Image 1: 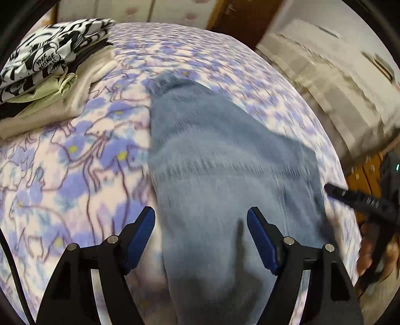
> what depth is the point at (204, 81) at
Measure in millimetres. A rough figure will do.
The point at (204, 81) appears at a camera distance of 317 mm.
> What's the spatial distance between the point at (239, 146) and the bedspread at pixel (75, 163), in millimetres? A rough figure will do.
The bedspread at pixel (75, 163) lies at a distance from the point at (239, 146) of about 216 mm.
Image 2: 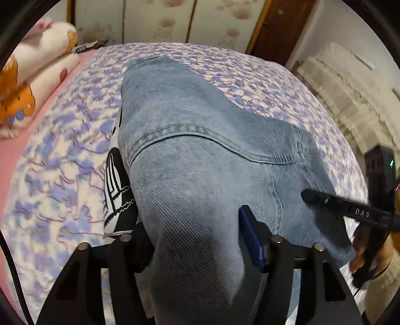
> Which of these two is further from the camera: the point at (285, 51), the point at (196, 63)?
Between the point at (285, 51) and the point at (196, 63), the object deeper in the scene is the point at (285, 51).
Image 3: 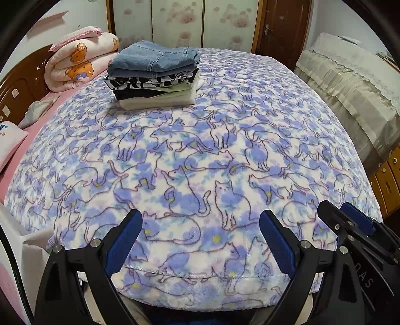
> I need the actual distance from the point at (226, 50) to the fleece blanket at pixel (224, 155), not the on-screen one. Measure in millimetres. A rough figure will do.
Taking depth into account, the point at (226, 50) and the fleece blanket at pixel (224, 155) are 1350 mm apart.
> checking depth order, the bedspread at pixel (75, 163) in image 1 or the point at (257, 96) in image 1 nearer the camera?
Of the bedspread at pixel (75, 163) in image 1 and the point at (257, 96) in image 1, nearest the camera position is the bedspread at pixel (75, 163) in image 1.
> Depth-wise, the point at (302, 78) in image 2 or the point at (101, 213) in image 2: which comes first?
Of the point at (101, 213) in image 2 and the point at (302, 78) in image 2, the one nearer the lens is the point at (101, 213) in image 2.
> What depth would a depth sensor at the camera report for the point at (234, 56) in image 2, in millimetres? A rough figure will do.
The photo places the point at (234, 56) in image 2 at a depth of 756 mm.
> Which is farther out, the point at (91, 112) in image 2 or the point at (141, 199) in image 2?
Measured from the camera, the farther of the point at (91, 112) in image 2 and the point at (141, 199) in image 2 is the point at (91, 112) in image 2.
